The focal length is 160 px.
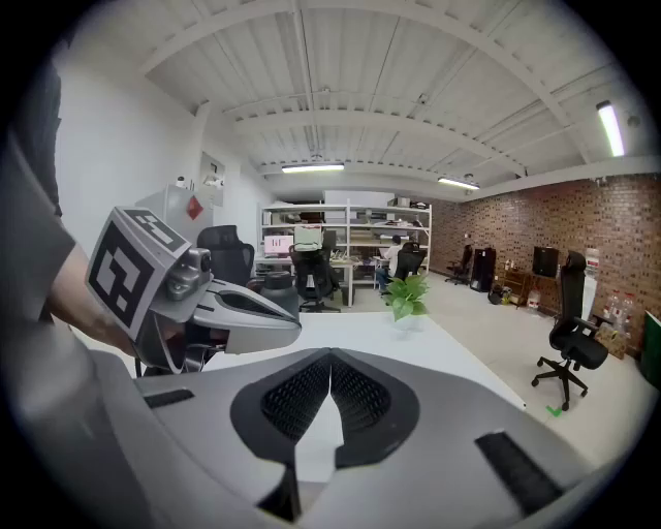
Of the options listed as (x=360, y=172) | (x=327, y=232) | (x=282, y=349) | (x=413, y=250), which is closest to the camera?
(x=282, y=349)

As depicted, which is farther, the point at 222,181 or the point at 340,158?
the point at 340,158

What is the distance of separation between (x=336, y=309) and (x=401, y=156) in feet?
10.827

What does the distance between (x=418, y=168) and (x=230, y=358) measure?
14.838 ft

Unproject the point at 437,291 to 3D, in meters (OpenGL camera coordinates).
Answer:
(2.344, -0.553, -3.080)

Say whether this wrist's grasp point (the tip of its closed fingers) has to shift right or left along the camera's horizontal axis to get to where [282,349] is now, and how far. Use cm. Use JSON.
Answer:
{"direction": "left", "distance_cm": 14.8}

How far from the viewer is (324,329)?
56.8 cm

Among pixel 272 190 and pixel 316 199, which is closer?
pixel 272 190

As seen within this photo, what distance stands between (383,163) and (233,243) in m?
3.607

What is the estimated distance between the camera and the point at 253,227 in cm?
288.4

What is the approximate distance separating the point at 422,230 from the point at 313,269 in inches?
123.27

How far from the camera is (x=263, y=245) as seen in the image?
299.0 centimetres

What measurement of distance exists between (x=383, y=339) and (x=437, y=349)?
18.1 centimetres

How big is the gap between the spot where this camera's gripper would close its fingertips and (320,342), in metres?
0.429

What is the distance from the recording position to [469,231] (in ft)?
11.312

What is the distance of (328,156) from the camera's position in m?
2.927

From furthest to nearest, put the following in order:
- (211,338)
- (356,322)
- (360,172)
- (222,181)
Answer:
(360,172), (222,181), (356,322), (211,338)

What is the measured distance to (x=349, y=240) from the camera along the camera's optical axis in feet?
10.737

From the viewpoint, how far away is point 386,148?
248.3 centimetres

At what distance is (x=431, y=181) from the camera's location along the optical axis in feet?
11.404

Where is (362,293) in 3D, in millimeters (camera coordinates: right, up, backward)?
(600, -543, -3094)

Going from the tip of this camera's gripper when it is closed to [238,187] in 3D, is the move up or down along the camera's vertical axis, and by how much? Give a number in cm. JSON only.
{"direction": "up", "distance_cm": 127.4}

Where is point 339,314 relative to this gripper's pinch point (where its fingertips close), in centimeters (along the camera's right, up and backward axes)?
(3.9, -16.2, -58.0)

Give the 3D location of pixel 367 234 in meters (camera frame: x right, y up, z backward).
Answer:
(0.757, 0.719, -3.299)

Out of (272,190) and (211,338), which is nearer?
(211,338)

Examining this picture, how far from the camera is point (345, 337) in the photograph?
20.29 inches

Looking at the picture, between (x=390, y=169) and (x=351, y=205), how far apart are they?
133.9 cm
